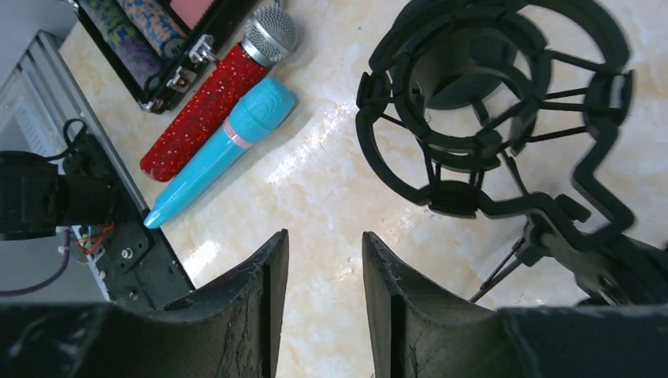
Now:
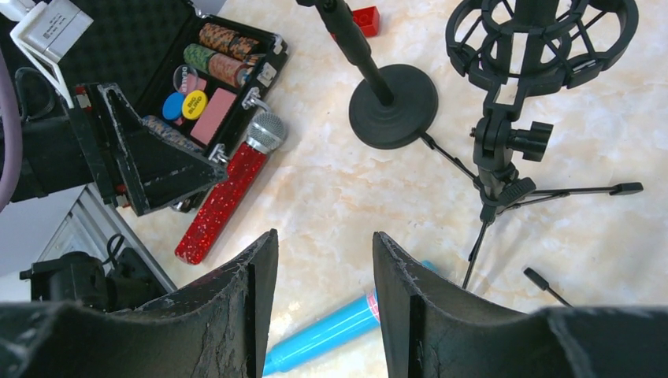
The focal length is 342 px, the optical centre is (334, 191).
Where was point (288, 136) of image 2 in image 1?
[300, 46]
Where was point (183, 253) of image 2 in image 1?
[150, 169]
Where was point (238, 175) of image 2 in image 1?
[226, 86]
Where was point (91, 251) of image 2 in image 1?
[46, 124]
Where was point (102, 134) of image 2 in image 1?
out of view
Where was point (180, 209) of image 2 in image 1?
[151, 110]
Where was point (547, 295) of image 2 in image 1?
hidden
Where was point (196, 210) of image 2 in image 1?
[171, 115]
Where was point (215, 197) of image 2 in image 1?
[195, 106]
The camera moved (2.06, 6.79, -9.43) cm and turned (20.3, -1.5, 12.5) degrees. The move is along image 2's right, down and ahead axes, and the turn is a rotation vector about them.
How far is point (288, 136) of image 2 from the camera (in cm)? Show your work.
Same point in image 1: (300, 46)
Lens distortion: small
Without the rotation = (300, 46) rotated by (-20.3, 1.5, -12.5) degrees = (296, 183)
Disparity in y = 183 - 136 = 47 px
Pixels from centre = 183 - 191 = -8 px
Depth = (focal length * move down - pixels from centre * move ahead) / disparity = (342 * 6.79 - (-8) * (-9.43)) / 47 = (2322.18 - 75.44) / 47 = 2246.74 / 47 = 47.8 cm
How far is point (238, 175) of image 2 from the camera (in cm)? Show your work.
Same point in image 1: (226, 86)
Lens distortion: small
Without the rotation = (226, 86) rotated by (-20.3, 1.5, -12.5) degrees = (233, 233)
Disparity in y = 233 - 175 = 58 px
Pixels from centre = 233 - 191 = 42 px
Depth = (focal length * move down - pixels from centre * move ahead) / disparity = (342 * 6.79 - 42 * (-9.43)) / 58 = (2322.18 - (-396.06)) / 58 = 2718.24 / 58 = 46.9 cm
